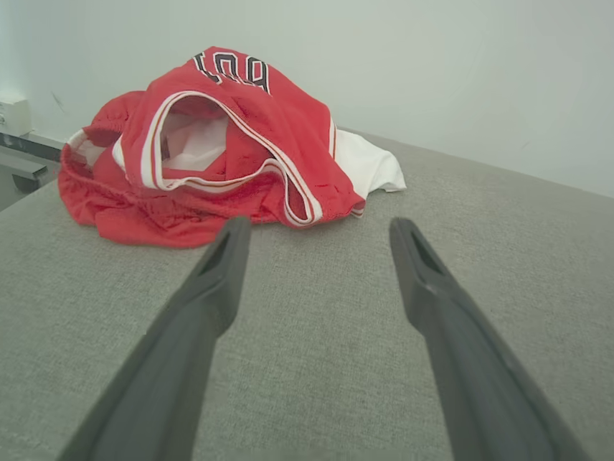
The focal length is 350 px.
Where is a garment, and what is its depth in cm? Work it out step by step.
Position in the image: (212, 147)
Edges: (61, 171), (334, 124)
Apparent size = √((334 − 61)² + (171 − 124)²) = 277 px
True size ≈ 24.9 cm
Distance from the camera = focal length × true size ÷ apparent size = 350 × 24.9 ÷ 277 = 31.5 cm
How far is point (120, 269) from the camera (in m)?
0.246
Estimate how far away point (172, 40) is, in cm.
72.9
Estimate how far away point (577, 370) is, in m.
0.229
